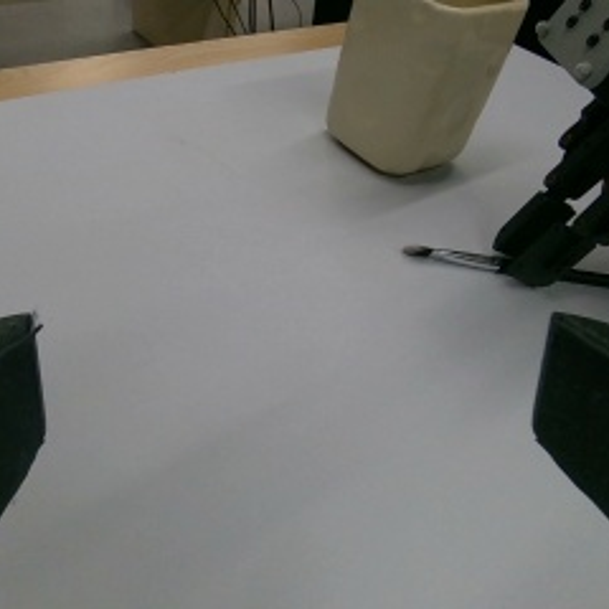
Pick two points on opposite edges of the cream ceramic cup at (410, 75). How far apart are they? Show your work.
True size ≈ 9.4 cm
Edge pixels: (342, 58), (487, 94)
Apparent size = √((487 - 342)² + (94 - 58)²) = 149 px
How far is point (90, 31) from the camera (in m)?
2.001
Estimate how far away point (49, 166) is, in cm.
33.2
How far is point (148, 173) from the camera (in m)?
0.339
